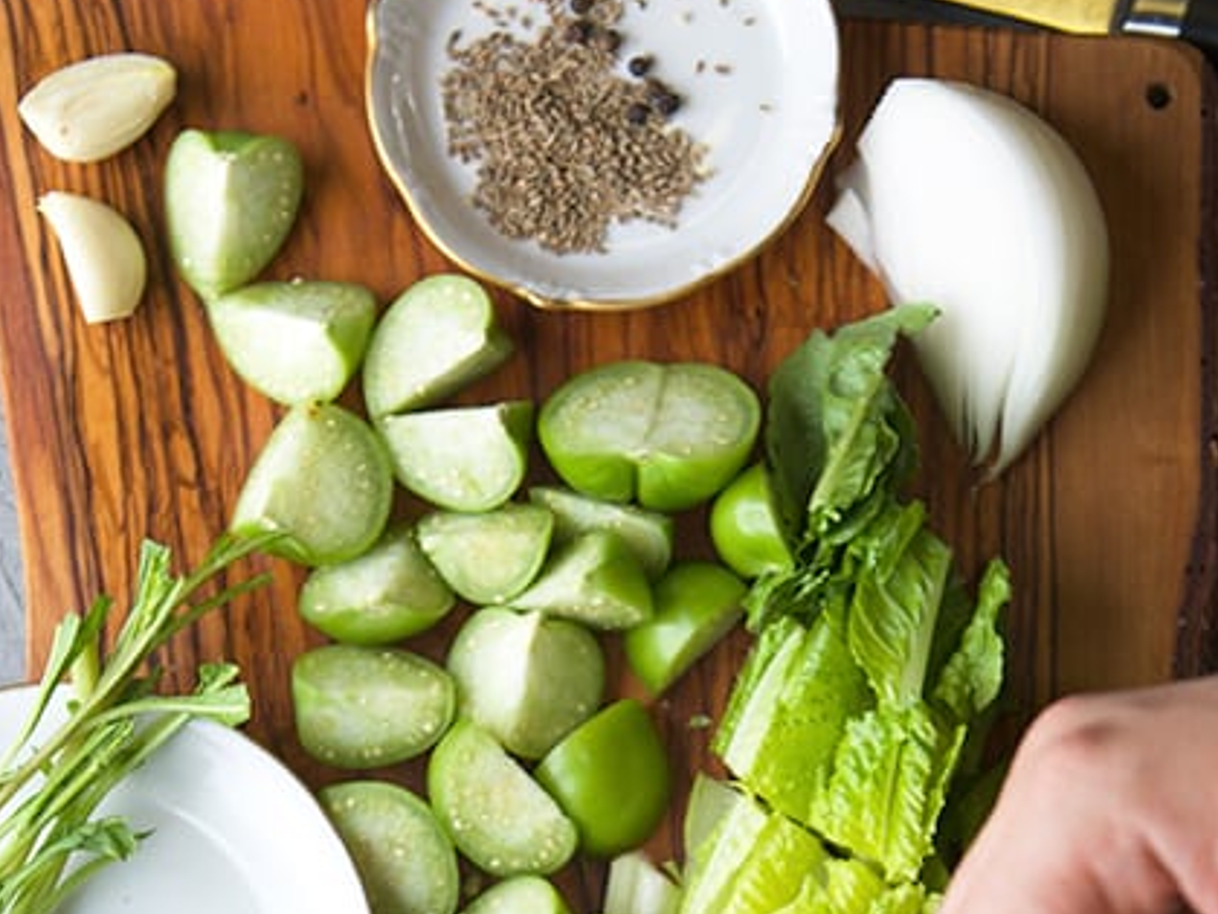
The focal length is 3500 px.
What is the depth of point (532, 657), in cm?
77.2
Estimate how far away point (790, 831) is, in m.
0.773
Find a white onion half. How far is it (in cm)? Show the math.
Pixel: (981, 250)
Edges: (920, 76), (1039, 427)
Size in the image = sqrt((1039 - 920)^2 + (427 - 76)^2) = 371 px
Physical size: about 8.2 cm
Distance = focal length * physical size / size in the image = 3500 * 8.2 / 371 = 77.4 cm
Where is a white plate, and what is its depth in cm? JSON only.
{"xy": [677, 15], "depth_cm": 78.9}
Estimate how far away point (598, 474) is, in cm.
77.6
